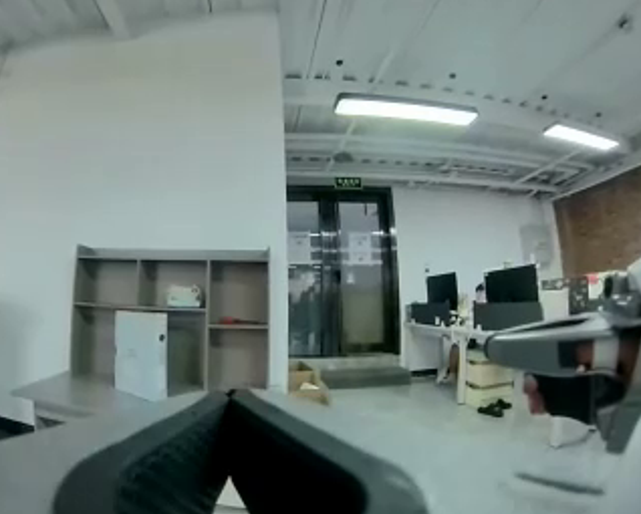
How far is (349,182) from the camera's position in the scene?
3.835 meters

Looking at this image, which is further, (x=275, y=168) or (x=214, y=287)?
(x=275, y=168)

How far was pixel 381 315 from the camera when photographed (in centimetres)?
430.0

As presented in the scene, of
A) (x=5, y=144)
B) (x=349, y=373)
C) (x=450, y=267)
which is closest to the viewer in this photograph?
(x=5, y=144)

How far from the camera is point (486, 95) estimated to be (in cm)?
277.9

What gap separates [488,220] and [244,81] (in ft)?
15.005

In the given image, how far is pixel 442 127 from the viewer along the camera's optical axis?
331.0 centimetres

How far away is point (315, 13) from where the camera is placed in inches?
68.14

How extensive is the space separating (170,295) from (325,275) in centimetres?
311.1

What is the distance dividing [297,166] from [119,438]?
3.941 metres

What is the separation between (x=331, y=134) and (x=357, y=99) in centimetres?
114.9

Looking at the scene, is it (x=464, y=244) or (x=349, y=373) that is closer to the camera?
(x=349, y=373)

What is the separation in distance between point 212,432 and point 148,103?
1769mm

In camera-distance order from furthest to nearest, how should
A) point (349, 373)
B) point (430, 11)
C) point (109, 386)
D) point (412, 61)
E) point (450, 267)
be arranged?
point (450, 267)
point (349, 373)
point (412, 61)
point (430, 11)
point (109, 386)

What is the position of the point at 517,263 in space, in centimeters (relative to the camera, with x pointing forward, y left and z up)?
(487.8, -322.9, -10.9)

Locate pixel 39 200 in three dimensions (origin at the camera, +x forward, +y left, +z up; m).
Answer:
(1.141, 1.451, 0.303)

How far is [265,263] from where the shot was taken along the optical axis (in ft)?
4.221

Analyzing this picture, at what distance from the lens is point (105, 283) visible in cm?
117.8

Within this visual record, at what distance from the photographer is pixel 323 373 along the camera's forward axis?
12.407ft

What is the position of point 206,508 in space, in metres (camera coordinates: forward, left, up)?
(0.083, 0.033, -0.088)

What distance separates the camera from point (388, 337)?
168.51 inches

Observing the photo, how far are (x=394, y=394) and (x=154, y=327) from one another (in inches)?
127.32
